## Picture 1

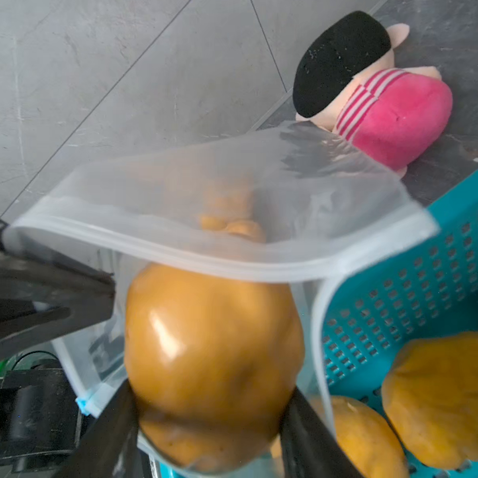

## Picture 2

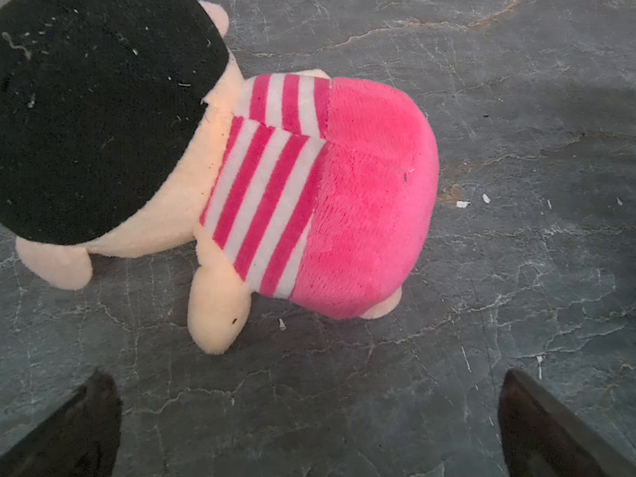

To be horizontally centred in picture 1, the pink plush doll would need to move left.
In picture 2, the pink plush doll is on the left.
